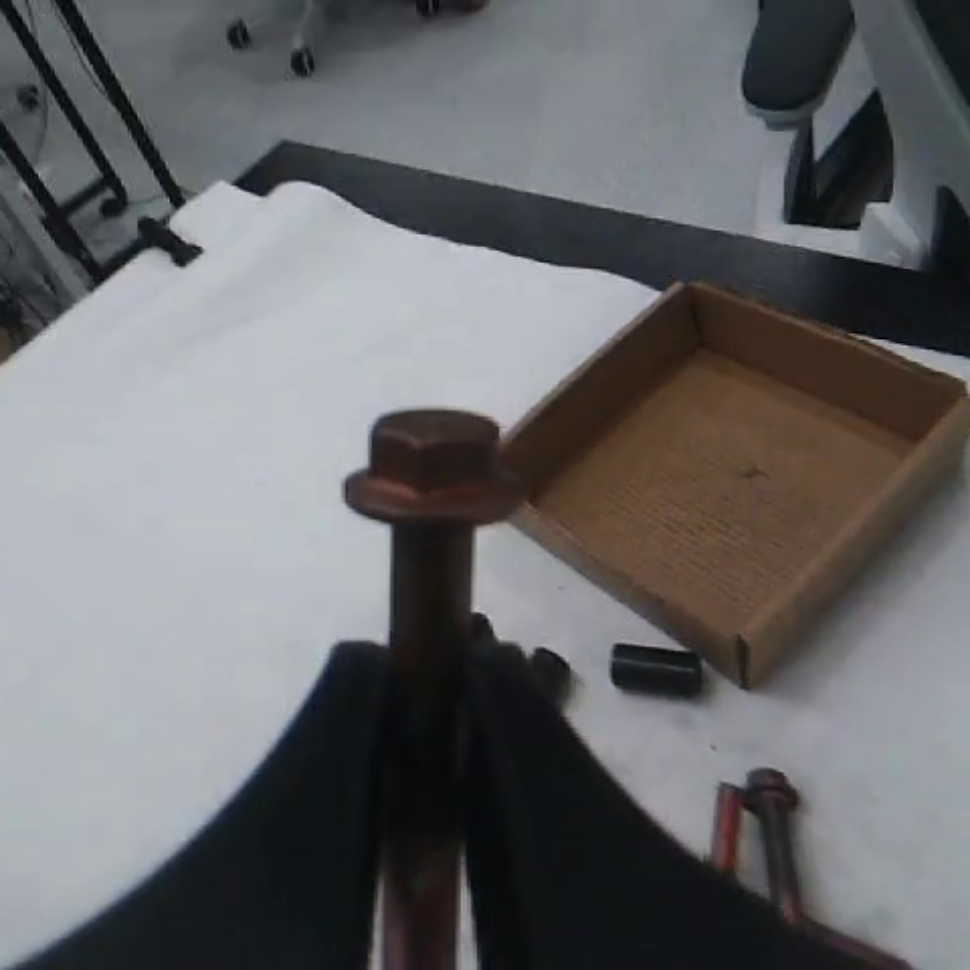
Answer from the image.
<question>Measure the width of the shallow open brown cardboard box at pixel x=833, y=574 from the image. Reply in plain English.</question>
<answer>It's about 16.3 centimetres across.</answer>
